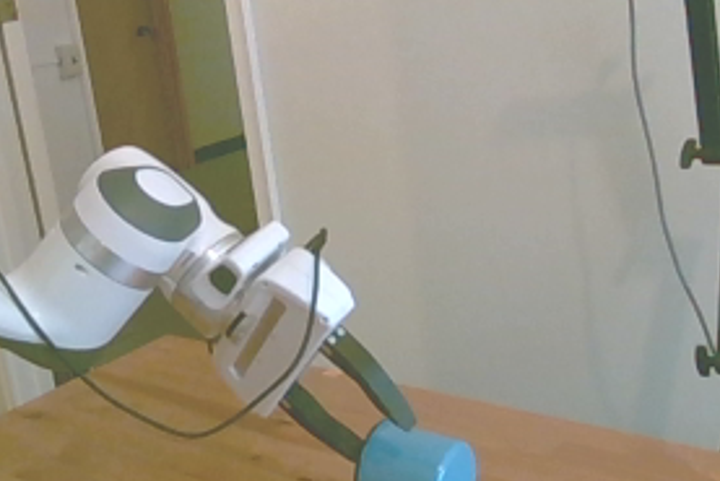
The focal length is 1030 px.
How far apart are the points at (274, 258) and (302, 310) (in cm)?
4.9
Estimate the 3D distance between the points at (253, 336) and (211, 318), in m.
0.045
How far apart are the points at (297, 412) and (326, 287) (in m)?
0.160
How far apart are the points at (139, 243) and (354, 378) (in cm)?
20.7
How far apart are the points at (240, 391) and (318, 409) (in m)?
0.082
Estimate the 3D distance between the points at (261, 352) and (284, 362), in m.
0.027
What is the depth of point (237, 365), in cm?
93.7
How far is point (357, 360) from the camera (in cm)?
84.1
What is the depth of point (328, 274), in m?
0.828
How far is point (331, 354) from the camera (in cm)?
84.2
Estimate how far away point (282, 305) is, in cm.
84.2
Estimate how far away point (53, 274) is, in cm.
80.3
